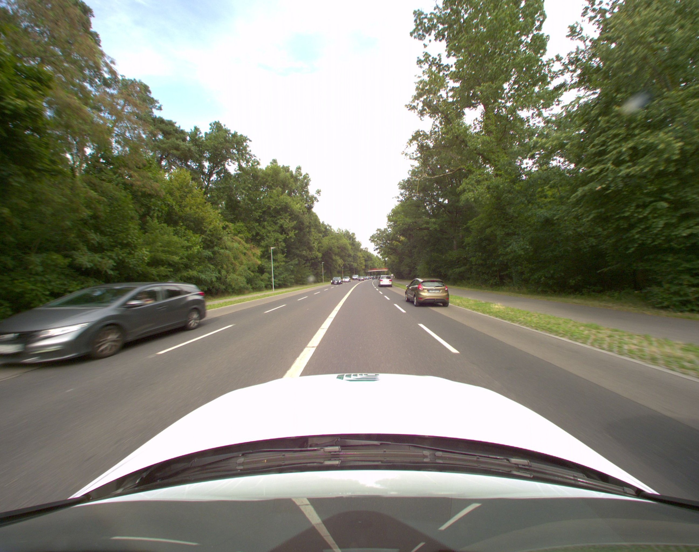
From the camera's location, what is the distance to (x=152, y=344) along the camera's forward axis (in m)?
6.12

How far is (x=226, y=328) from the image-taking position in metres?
7.96

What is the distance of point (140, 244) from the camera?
47.4 ft

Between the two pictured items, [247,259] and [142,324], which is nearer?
[142,324]

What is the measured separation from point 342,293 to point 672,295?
1920 cm

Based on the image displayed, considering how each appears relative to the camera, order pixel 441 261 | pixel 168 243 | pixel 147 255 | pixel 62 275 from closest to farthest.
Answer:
pixel 62 275, pixel 147 255, pixel 168 243, pixel 441 261

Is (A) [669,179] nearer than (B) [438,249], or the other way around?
(A) [669,179]

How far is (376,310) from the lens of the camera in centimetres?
1150

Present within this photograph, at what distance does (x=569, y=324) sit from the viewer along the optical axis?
7.65m

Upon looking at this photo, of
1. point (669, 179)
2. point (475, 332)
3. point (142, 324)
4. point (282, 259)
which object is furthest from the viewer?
point (282, 259)

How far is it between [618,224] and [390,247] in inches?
2493

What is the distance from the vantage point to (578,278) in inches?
713

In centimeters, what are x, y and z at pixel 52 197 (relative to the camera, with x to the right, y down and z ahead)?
(-1188, -301, 1031)

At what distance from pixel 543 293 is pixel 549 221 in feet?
15.6

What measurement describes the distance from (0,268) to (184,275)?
8.33 m

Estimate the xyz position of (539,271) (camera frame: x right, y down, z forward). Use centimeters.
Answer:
(1308, -22, 1849)

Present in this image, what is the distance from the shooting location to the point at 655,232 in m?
9.18

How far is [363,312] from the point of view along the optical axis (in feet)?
35.8

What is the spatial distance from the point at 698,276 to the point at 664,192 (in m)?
2.97

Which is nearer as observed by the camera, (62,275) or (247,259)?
(62,275)

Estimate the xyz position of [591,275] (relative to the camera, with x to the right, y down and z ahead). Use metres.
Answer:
(15.78, 0.04, 17.43)

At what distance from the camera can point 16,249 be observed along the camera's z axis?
1140 cm

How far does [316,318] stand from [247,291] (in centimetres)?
2458
